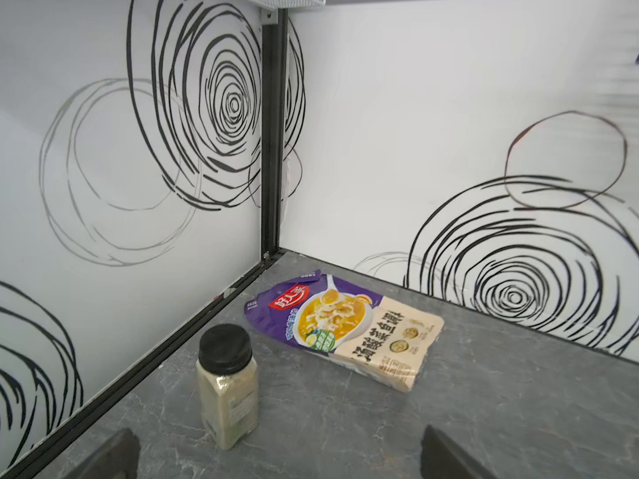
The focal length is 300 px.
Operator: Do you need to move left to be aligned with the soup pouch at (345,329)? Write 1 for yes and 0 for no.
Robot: 0
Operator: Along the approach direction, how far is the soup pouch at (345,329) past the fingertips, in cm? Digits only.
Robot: 24.8
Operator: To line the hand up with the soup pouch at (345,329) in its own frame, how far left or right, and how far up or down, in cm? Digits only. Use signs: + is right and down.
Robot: [8.4, 15.1]
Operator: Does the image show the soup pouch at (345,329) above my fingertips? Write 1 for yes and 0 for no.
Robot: 1
